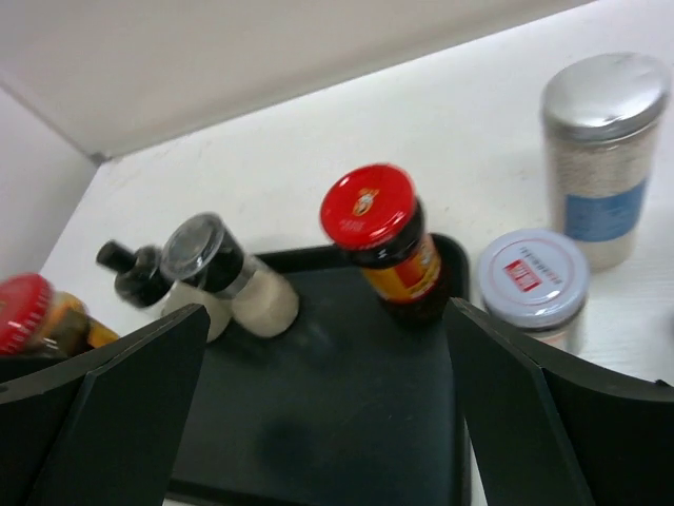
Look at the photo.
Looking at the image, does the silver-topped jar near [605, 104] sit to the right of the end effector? yes
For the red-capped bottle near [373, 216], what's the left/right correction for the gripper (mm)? 27 mm to the right to line up with the red-capped bottle near [373, 216].
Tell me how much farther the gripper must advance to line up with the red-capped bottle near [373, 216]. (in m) 0.106 m forward.
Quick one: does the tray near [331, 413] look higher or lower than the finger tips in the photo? The tray near [331, 413] is lower in the photo.
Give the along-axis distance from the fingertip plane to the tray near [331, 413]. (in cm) I'd say 4.2 cm.
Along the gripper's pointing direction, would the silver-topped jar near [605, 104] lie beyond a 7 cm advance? yes
